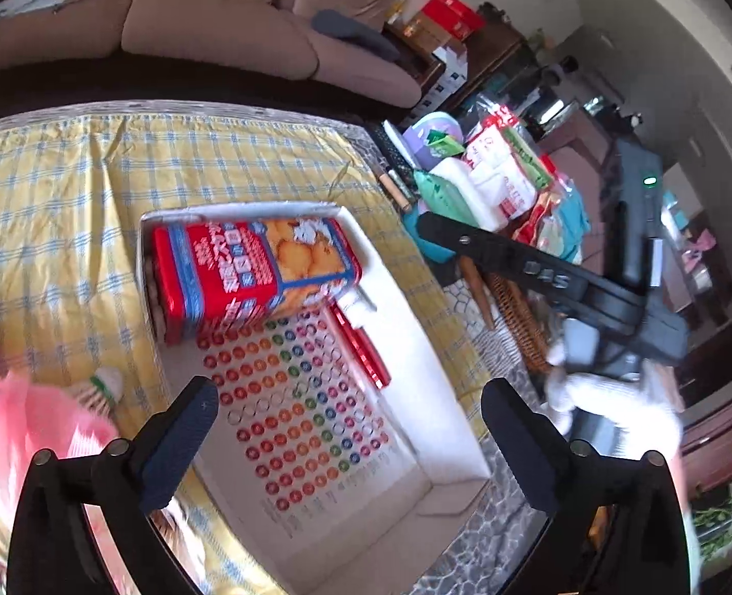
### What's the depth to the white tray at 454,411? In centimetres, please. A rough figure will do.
26 centimetres.

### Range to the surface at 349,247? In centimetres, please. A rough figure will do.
27 centimetres.

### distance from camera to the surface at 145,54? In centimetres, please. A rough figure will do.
46 centimetres.

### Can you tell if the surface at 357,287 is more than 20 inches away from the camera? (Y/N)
N.

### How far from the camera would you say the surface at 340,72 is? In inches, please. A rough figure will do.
35 inches.

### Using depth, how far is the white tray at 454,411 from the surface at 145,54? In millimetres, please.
959 millimetres.

